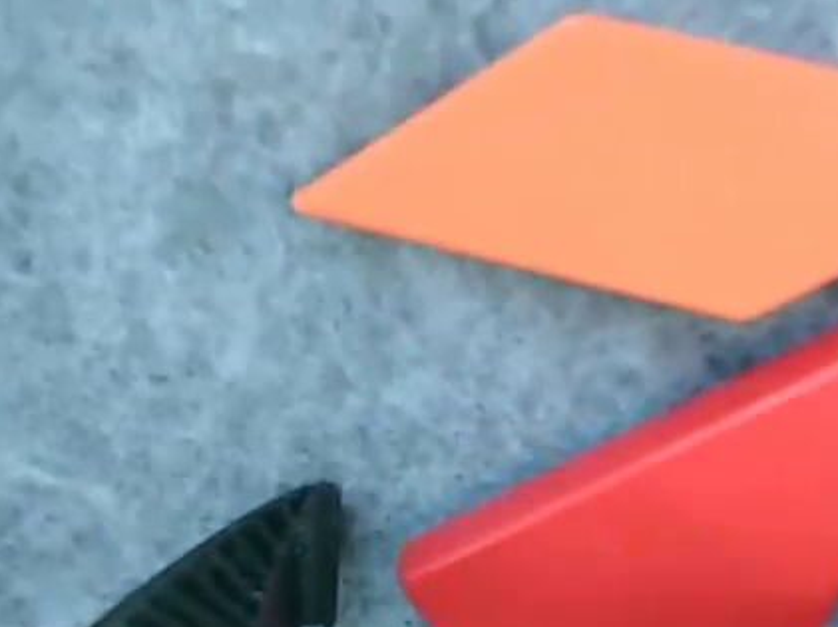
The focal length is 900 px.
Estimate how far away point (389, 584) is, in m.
0.12
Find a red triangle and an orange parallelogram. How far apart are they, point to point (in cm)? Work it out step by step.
Red triangle: pixel (733, 516), depth ≈ 9.7 cm
Orange parallelogram: pixel (673, 164), depth ≈ 8.7 cm
Difference in the image plane ≈ 3.7 cm
Depth difference = 9.7 − 8.7 = 1.0 cm
Straight-line distance = √(difference in the image plane² + depth difference²) = √(3.7² + 1.0²) = 3.8 cm
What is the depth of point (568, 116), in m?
0.09
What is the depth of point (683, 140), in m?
0.09
